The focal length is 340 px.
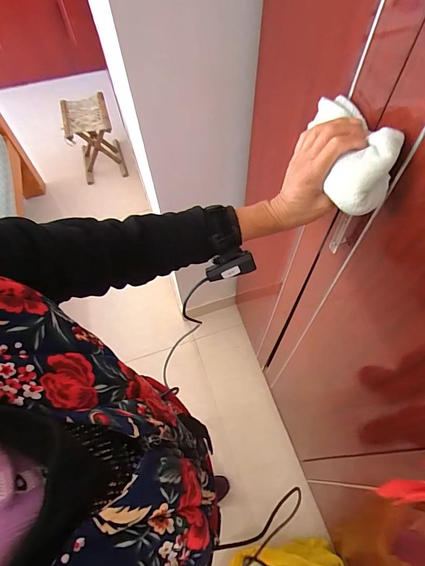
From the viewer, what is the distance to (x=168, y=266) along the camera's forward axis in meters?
0.446

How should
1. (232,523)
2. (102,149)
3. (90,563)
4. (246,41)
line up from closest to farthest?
(90,563)
(246,41)
(232,523)
(102,149)

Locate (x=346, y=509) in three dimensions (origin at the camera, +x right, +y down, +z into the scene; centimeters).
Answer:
(43.3, 73.1, 110.3)

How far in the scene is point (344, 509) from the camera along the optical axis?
1.108 metres

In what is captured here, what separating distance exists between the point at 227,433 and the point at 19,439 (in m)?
1.290

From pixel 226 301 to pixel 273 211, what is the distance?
110.7cm

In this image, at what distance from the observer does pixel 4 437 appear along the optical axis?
20.1cm

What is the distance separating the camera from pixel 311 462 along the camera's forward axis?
107.5 centimetres

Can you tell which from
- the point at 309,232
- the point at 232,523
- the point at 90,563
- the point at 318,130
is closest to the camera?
the point at 90,563

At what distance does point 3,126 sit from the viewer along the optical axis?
1401 mm

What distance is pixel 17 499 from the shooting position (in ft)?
0.622

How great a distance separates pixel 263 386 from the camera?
141.3 cm

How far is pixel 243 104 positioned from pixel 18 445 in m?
0.640

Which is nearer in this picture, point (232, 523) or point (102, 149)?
point (232, 523)

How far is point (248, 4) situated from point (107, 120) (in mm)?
1286

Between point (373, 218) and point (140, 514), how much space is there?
0.406 metres

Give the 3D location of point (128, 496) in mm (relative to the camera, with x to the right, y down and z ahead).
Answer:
(-51, 129, 206)

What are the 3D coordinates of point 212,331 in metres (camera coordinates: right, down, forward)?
(-0.001, 0.210, 1.480)

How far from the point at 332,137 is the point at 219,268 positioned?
0.686 feet

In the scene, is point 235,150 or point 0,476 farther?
point 235,150

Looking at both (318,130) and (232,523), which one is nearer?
(318,130)

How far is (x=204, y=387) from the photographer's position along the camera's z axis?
4.593 feet

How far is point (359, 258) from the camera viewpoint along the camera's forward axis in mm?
505
